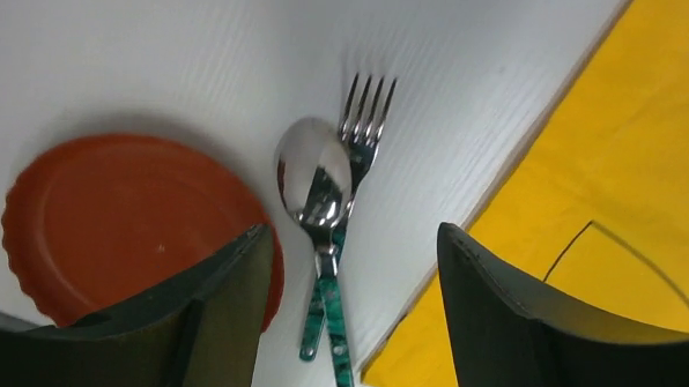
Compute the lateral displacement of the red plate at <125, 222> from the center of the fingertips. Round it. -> left 0.15 m
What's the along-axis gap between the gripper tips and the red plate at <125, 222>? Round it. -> 0.08 m
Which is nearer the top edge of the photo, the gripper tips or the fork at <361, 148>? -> the fork at <361, 148>
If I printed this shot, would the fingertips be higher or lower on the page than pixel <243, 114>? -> lower
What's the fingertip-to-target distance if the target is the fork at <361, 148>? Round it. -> 0.12 m
